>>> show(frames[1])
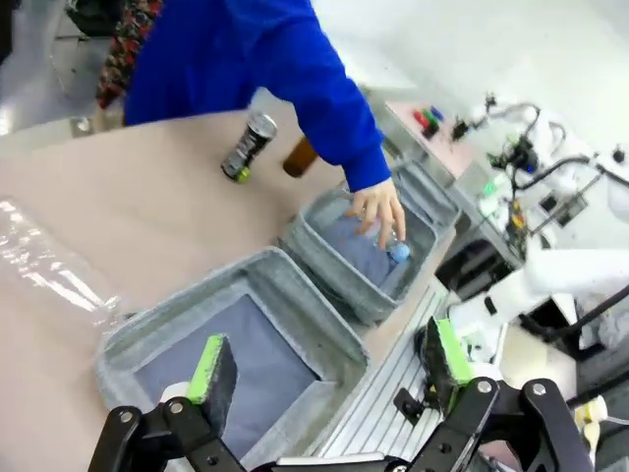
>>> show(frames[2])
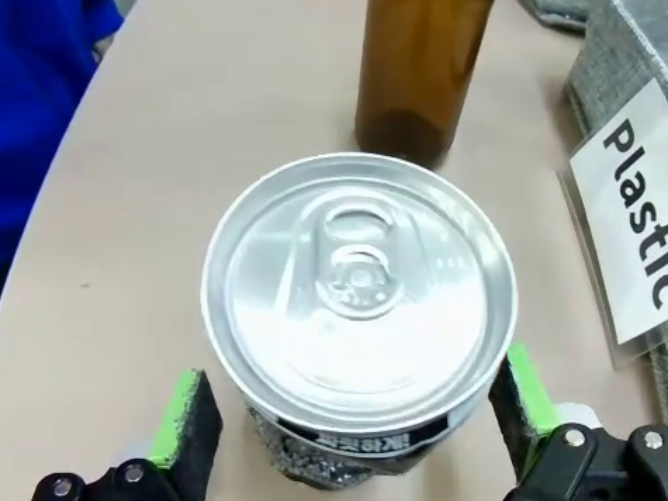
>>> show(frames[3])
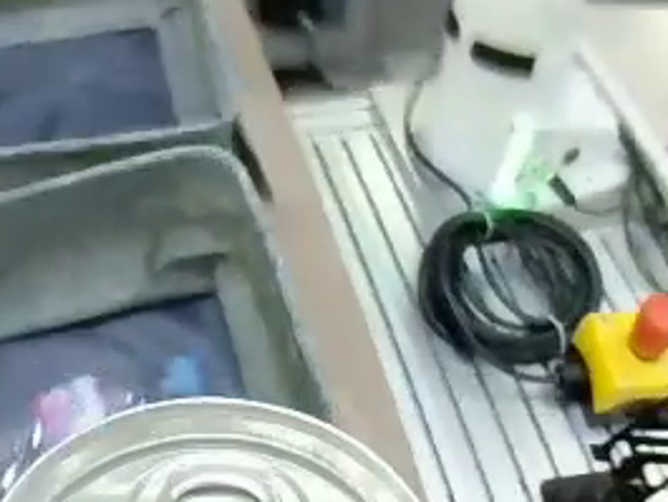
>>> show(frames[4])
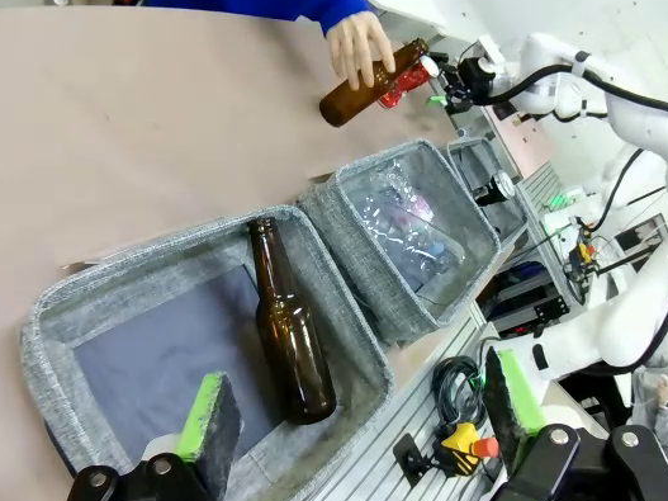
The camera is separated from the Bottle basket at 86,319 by 33 centimeters.
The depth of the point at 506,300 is 236 centimeters.
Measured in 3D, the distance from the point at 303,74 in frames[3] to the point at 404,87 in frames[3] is 120 centimeters.
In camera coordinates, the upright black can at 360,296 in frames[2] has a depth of 8 centimeters.
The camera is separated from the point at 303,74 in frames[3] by 212 centimeters.
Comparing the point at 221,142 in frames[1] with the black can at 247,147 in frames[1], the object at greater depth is the point at 221,142 in frames[1].
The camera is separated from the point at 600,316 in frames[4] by 81 centimeters.
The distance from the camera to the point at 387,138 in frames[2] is 25 centimeters.
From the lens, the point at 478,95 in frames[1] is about 294 centimeters away.
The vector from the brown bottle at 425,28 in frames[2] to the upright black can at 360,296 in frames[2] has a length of 15 centimeters.
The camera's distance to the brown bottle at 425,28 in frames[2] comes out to 19 centimeters.
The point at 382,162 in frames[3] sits 89 centimeters from the camera.
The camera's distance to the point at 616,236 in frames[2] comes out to 22 centimeters.
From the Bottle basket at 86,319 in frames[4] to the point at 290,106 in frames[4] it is 44 centimeters.
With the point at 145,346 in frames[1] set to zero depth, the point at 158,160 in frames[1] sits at 18 centimeters.
